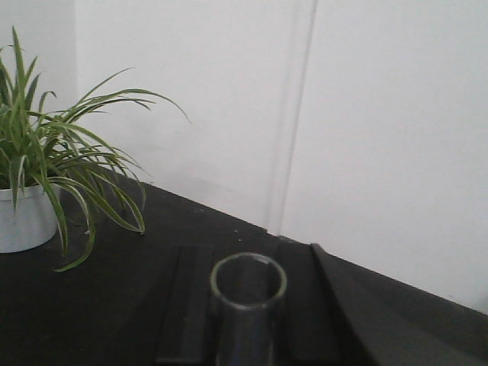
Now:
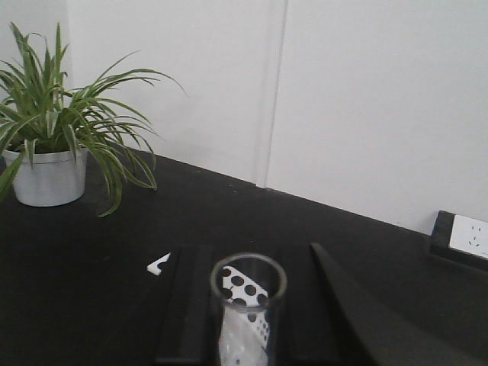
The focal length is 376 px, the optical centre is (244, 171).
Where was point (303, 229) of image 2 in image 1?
hidden
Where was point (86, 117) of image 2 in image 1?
[55, 146]
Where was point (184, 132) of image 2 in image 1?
[187, 163]
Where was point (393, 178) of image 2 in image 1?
[445, 237]
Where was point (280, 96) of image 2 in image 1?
[298, 125]
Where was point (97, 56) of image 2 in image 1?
[98, 76]
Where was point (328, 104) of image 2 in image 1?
[358, 137]
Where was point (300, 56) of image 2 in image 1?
[323, 76]
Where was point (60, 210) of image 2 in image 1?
[18, 259]
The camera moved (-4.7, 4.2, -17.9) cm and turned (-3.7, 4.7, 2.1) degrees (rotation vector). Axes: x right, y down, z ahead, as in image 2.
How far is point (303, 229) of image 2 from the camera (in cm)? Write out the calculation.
Same point in image 1: hidden, so can't triangulate
Depth by eye: about 84.5 cm
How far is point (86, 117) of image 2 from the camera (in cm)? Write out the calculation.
Same point in image 1: (55, 146)
Lens distortion: small
Corrected for the turn = (55, 146) rotated by (3.7, -4.7, -2.1) degrees = (12, 128)
Disparity in x = 12 - 86 = -74 px
Pixels from centre = 12 - 244 = -232 px
Depth = (focal length * move right - pixels from centre * move ahead) / disparity = (376 * (-4.7) - (-232) * (-17.9)) / (-74) = (-1767.2 - 4152.8) / (-74) = -5920 / (-74) = 80.0 cm
